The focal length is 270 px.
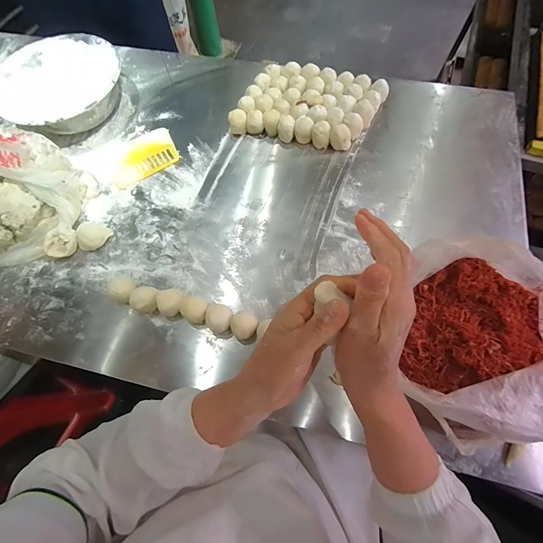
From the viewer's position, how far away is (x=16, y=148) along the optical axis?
542mm

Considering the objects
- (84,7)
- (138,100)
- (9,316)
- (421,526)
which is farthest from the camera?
(84,7)

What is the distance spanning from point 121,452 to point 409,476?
0.265 m

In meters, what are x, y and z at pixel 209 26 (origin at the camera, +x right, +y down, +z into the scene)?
(-0.401, -1.582, 1.758)

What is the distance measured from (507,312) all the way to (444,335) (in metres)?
0.095

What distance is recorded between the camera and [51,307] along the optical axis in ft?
1.657

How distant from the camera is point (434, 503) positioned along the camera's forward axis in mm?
222

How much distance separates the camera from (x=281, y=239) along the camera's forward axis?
53.7 centimetres

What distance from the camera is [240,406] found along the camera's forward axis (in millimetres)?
242

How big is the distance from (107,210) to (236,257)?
0.989 ft

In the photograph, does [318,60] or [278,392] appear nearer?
[278,392]

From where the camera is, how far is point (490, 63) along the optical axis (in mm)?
1172

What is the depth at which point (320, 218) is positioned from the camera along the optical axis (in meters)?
0.545

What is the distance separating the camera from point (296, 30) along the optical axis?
206.7 cm

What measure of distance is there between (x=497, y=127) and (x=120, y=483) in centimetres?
90.5

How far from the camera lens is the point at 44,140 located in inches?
22.23

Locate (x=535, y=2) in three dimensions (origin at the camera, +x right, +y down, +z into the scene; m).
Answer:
(0.798, -0.814, 0.825)

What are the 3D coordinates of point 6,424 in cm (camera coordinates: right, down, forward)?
(-81.8, 47.2, 84.2)

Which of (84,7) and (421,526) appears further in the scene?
(84,7)

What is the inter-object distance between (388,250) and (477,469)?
40.2 cm

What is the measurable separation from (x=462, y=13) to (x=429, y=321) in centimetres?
270.4

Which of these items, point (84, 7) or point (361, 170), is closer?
point (361, 170)

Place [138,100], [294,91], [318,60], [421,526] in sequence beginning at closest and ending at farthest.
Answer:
[421,526], [294,91], [138,100], [318,60]
